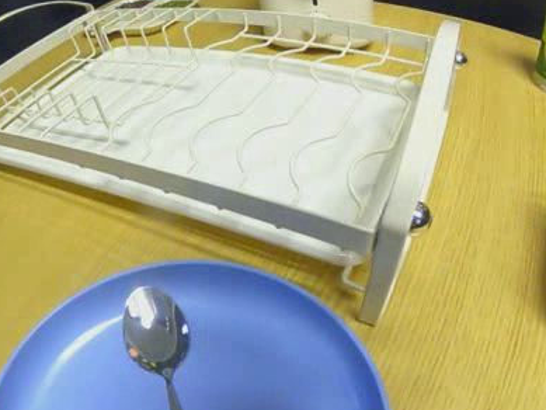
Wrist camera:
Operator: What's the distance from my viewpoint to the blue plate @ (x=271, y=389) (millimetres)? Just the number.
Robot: 209
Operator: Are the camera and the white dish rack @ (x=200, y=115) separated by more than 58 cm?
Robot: No
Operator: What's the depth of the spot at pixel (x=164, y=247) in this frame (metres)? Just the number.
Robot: 0.290
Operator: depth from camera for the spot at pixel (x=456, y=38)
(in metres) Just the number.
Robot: 0.233
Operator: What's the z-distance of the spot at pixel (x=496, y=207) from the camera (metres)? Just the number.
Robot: 0.304
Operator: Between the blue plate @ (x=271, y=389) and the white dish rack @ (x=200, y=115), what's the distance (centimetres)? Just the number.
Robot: 27.5
